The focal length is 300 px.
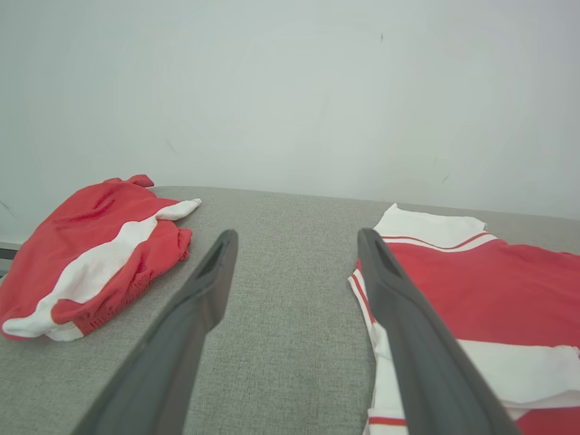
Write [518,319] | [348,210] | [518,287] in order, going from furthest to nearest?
[348,210]
[518,287]
[518,319]

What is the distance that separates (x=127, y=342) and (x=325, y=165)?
19.39 inches

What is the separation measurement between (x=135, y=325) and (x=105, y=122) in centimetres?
54.8

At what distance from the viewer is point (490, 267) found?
298 millimetres

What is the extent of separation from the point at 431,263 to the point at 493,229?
175 mm

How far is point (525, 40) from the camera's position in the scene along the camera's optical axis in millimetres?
503

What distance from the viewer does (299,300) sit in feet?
0.86

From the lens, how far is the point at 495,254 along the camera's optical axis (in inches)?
12.31

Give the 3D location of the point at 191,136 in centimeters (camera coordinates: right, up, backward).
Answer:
(-20.3, 16.6, -62.1)

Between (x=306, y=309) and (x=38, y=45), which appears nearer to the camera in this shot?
(x=306, y=309)

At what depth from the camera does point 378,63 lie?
0.54 meters

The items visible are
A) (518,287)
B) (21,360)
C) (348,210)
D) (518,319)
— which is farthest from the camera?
(348,210)

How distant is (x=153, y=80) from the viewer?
58.2 cm

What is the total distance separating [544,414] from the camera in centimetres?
17.6

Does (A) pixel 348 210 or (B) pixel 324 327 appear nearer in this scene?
(B) pixel 324 327

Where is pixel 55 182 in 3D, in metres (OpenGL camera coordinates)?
(-0.549, 0.082, -0.692)

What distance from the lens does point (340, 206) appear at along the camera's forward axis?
1.432 feet

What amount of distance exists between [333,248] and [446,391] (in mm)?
274

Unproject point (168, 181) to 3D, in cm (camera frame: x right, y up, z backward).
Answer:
(-26.9, 7.9, -66.6)

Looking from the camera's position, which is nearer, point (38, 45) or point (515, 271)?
point (515, 271)

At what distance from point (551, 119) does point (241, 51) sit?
601mm

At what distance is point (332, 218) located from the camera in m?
0.40

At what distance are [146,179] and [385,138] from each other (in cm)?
44.5
